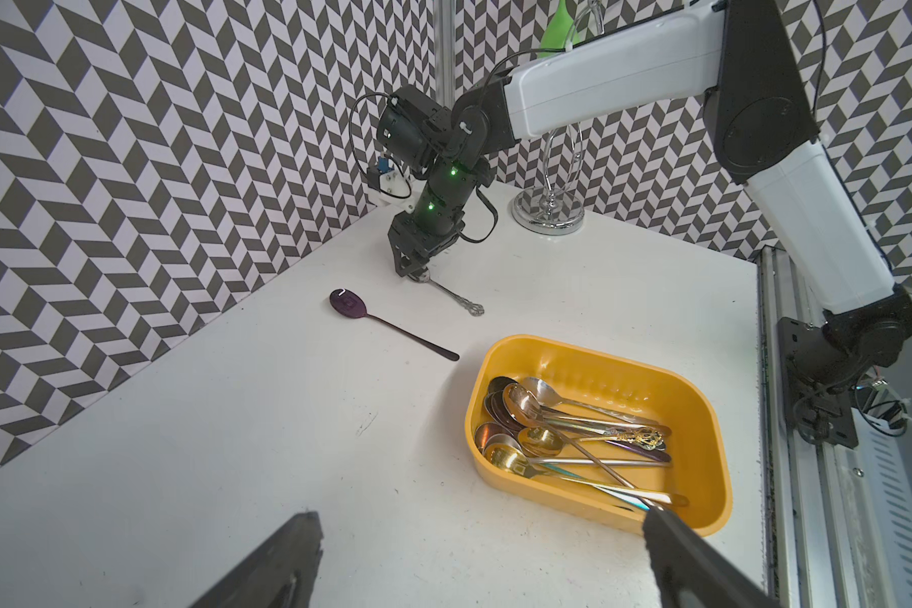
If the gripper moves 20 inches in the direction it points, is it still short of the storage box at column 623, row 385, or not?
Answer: No
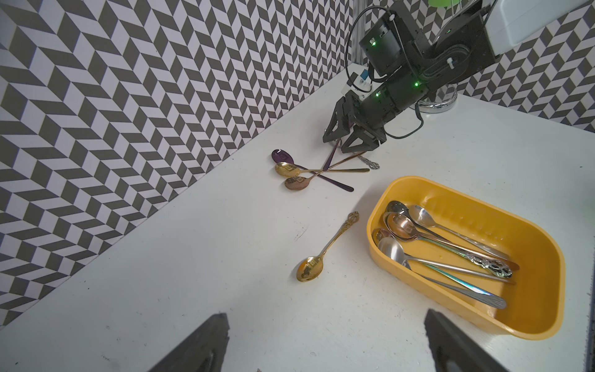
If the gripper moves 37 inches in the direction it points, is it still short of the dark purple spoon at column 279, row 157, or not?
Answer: No
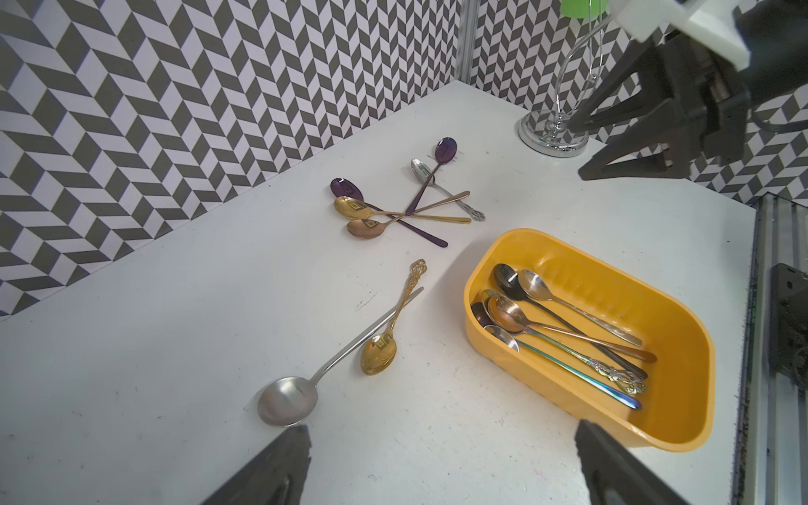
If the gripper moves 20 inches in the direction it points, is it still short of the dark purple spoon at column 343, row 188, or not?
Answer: No
